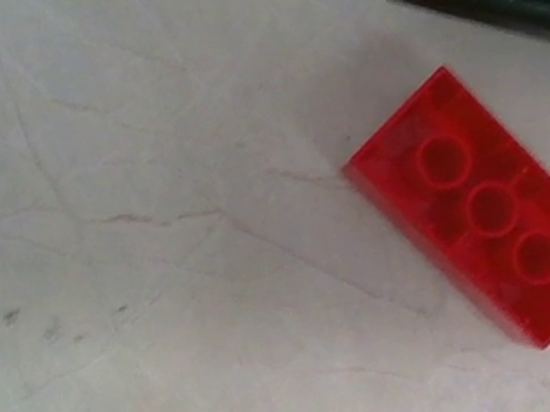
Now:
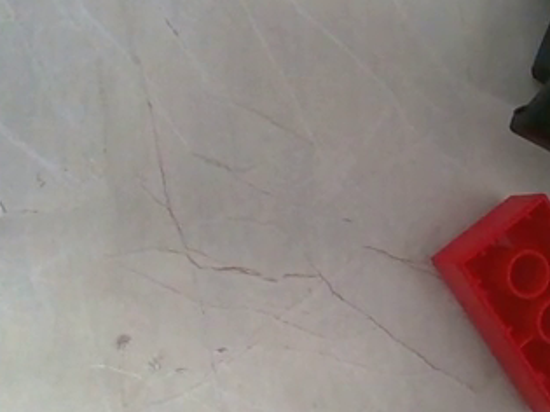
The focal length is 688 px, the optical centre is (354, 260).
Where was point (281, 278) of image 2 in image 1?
[176, 220]
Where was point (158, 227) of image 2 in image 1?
[28, 186]
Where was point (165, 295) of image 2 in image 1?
[49, 259]
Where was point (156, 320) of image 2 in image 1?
[44, 287]
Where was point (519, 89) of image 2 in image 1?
out of view
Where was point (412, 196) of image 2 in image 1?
[310, 107]
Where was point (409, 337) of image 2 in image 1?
[336, 265]
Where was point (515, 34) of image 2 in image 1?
out of view
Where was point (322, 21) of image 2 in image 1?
out of view
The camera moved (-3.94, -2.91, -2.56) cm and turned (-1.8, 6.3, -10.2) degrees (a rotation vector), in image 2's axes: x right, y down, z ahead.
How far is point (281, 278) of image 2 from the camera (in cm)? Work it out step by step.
Match in image 1: (176, 220)
Lens distortion: small
Corrected for the turn = (176, 220) rotated by (1.8, -6.3, 10.2) degrees = (105, 158)
Shift in x = 105 − 281 = -176 px
Pixels from centre = 105 − 354 = -249 px
Depth = (focal length × move right − pixels from centre × move ahead) ÷ shift = (688 × (-3.94) − (-249) × (-2.56)) ÷ (-176) = (-2710.72 − 637.44) ÷ (-176) = -3348.16 ÷ (-176) = 19.0 cm
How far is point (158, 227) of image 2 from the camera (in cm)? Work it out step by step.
Match in image 1: (28, 186)
Lens distortion: small
Corrected for the turn = (28, 186) rotated by (1.8, -6.3, 10.2) degrees = (-50, 92)
Shift in x = -50 − 158 = -208 px
Pixels from centre = -50 − 354 = -404 px
Depth = (focal length × move right − pixels from centre × move ahead) ÷ shift = (688 × (-3.94) − (-404) × (-2.56)) ÷ (-208) = (-2710.72 − 1034.24) ÷ (-208) = -3744.96 ÷ (-208) = 18.0 cm
